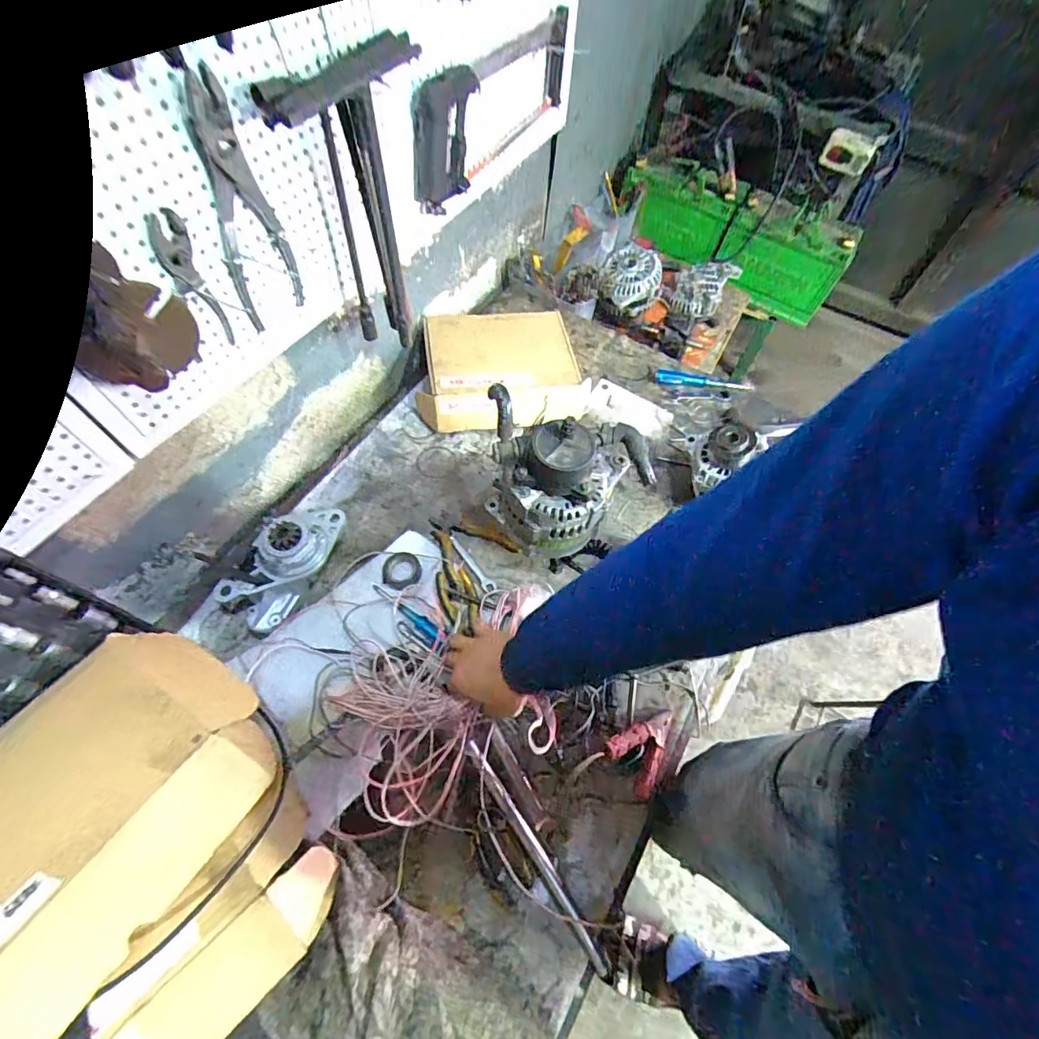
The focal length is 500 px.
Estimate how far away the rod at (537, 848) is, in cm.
59.2
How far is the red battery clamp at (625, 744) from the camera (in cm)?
63.9
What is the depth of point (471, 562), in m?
0.770
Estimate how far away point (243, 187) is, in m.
0.508
